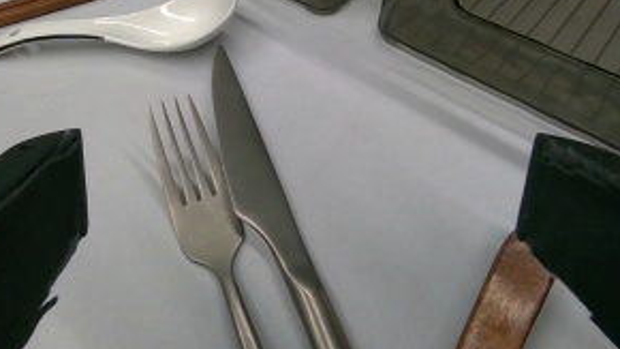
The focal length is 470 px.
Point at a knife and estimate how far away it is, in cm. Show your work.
Pixel: (255, 189)
Edges: (248, 223), (289, 205)
Apparent size = sqrt((289 - 248)^2 + (223 - 205)^2) = 45 px
True size ≈ 1.6 cm
Distance from the camera = focal length * true size / apparent size = 470 * 1.6 / 45 = 16.7 cm
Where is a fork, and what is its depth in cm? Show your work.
Pixel: (206, 221)
Edges: (179, 245), (240, 226)
Apparent size = sqrt((240 - 179)^2 + (245 - 226)^2) = 64 px
True size ≈ 2.2 cm
Distance from the camera = focal length * true size / apparent size = 470 * 2.2 / 64 = 16.2 cm
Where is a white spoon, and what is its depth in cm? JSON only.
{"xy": [174, 26], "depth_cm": 23.0}
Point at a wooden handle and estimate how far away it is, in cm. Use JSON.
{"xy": [520, 279], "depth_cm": 13.7}
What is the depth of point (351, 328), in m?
0.142
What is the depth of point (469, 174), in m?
0.176
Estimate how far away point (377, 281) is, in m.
0.151
